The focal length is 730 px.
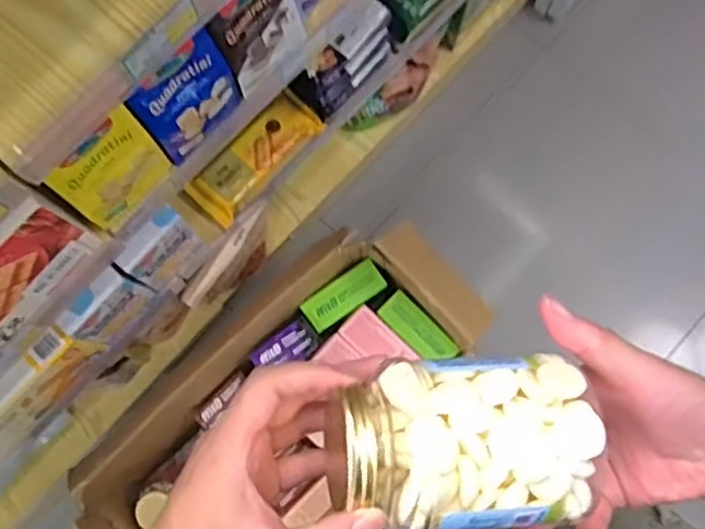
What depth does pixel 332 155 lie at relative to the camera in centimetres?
138.7

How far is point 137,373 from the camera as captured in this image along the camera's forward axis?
1307mm

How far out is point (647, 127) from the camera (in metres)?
1.617

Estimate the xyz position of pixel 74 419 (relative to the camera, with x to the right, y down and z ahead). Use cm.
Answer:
(-49.3, 27.5, 129.1)

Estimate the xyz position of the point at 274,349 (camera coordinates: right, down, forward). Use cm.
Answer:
(-12.2, 13.3, 114.4)

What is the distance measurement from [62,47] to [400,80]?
2.748 feet

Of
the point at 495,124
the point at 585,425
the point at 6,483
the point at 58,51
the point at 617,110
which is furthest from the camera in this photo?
the point at 495,124

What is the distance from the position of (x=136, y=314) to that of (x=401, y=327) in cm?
41.6

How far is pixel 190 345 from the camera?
138.5cm

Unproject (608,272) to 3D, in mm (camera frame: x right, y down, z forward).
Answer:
(659, 21, 1873)

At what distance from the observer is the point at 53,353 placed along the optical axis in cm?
86.1

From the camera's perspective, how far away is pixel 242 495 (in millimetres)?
343

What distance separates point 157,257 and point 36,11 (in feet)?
1.313

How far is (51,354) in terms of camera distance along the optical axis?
2.821ft

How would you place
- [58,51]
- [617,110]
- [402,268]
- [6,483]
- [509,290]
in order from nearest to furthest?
1. [58,51]
2. [402,268]
3. [6,483]
4. [617,110]
5. [509,290]

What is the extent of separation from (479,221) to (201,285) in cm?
106.0

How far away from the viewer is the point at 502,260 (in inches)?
78.95

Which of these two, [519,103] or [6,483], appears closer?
[6,483]

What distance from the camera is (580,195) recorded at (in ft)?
5.955

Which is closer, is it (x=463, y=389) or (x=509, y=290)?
(x=463, y=389)

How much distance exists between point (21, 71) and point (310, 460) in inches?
13.91

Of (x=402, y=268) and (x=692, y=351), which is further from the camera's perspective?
(x=692, y=351)

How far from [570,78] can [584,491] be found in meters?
1.452
